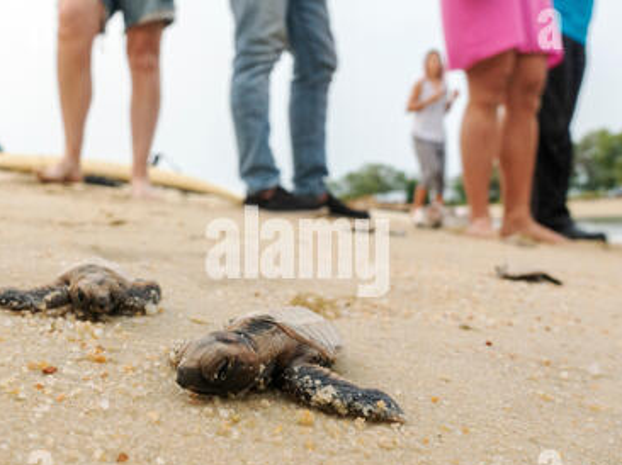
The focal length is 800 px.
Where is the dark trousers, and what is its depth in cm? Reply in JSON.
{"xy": [558, 138], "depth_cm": 342.6}
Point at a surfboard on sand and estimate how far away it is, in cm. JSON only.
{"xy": [87, 170], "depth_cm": 387.9}
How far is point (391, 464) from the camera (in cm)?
140.4
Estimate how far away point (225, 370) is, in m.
1.452
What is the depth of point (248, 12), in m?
2.783
